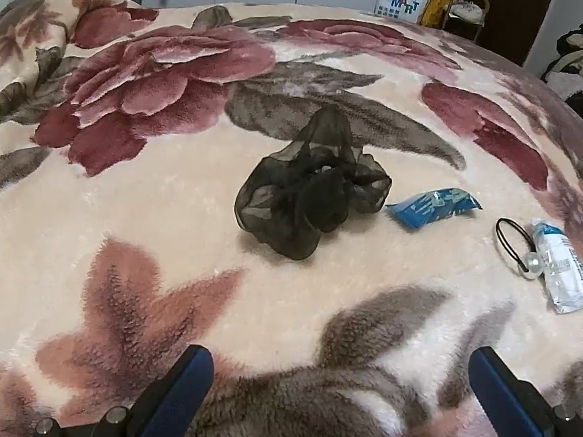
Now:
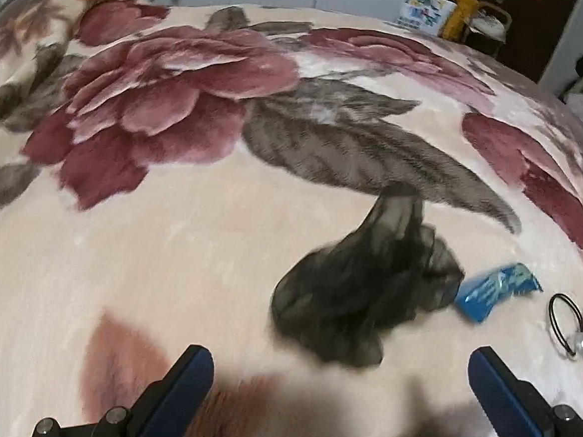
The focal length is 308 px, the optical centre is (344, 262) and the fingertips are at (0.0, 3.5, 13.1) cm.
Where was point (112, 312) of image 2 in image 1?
[114, 238]
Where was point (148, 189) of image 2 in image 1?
[146, 155]
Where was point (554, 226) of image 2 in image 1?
[504, 167]
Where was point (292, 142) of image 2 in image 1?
[267, 112]
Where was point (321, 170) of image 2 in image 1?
[290, 130]
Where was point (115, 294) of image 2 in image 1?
[117, 227]
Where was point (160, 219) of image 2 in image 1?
[156, 175]
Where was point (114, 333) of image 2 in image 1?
[115, 251]
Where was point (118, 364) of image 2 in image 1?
[116, 272]
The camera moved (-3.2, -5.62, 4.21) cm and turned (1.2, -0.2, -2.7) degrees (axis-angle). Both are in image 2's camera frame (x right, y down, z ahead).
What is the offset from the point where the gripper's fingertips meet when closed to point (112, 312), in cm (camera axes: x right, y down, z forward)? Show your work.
In image 1: (114, 238)
Lens distortion: too large to triangulate
Depth ≈ 15.6 cm
Right of the camera ≈ -15.0 cm
Down from the camera ≈ 3.2 cm
From the fingertips = (right, down, depth) - fingertips = (-15.0, 3.2, 15.6) - (0.0, 3.5, 13.1) = (-15.0, -0.3, 2.5) cm
Is that point where the fingertips would close? no
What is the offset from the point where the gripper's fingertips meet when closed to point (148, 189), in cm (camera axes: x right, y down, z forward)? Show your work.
In image 1: (146, 155)
Lens distortion: too large to triangulate
Depth ≈ 23.6 cm
Right of the camera ≈ -18.0 cm
Down from the camera ≈ -6.6 cm
From the fingertips = (right, down, depth) - fingertips = (-18.0, -6.6, 23.6) - (0.0, 3.5, 13.1) = (-18.0, -10.1, 10.5) cm
Is that point where the fingertips would close? no
